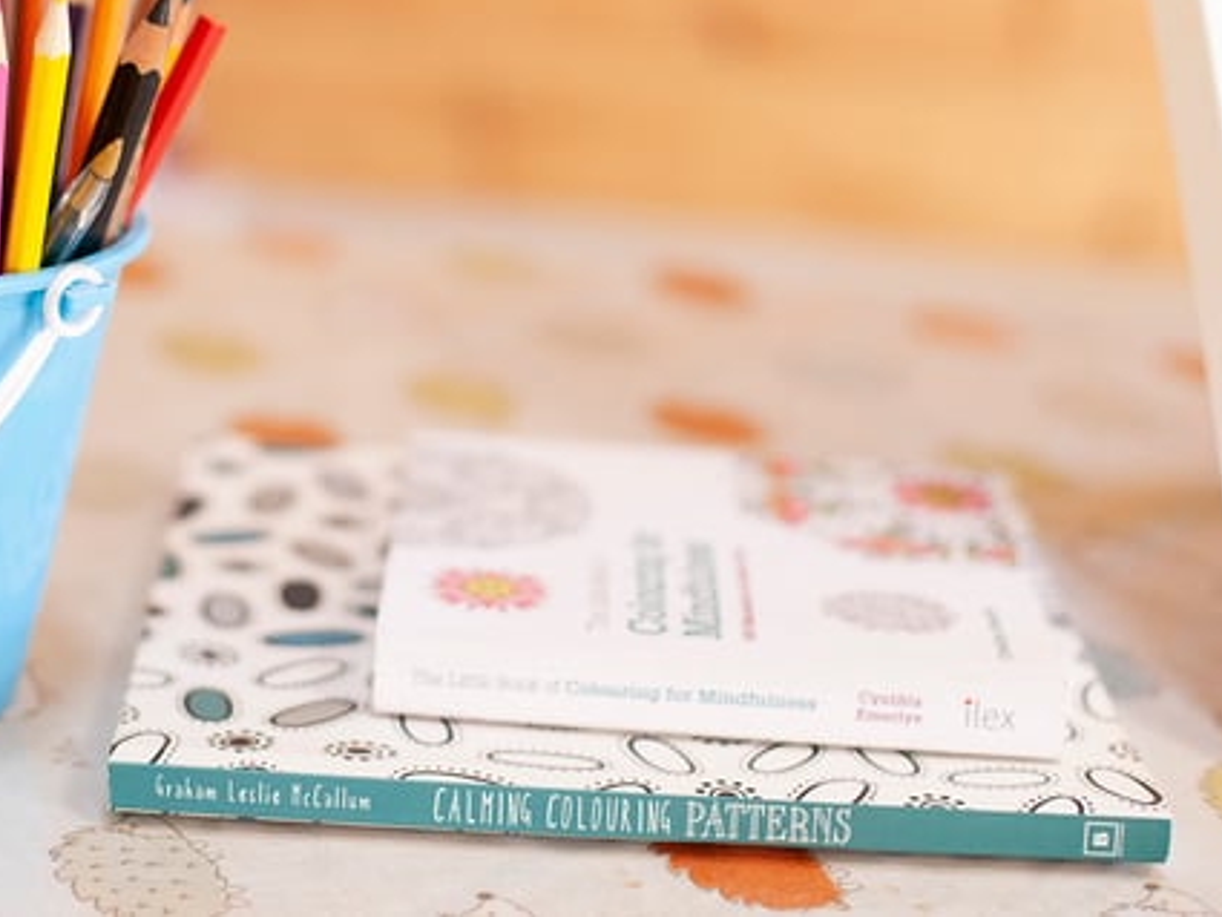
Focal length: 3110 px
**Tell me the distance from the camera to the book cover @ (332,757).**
70.0 cm

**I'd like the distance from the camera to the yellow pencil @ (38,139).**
67.7 cm

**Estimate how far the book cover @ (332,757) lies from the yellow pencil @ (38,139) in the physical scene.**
15.3 cm

